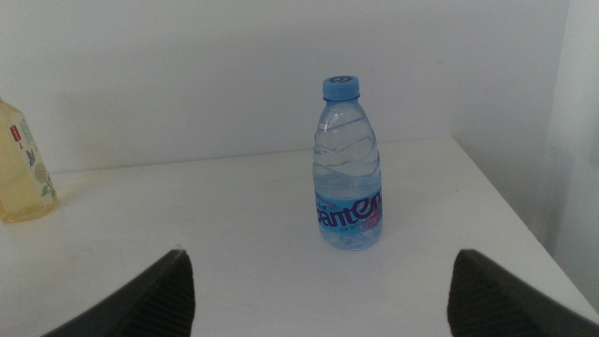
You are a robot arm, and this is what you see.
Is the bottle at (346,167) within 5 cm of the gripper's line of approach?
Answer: no
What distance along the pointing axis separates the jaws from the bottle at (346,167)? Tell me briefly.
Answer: Approx. 24.8 cm.
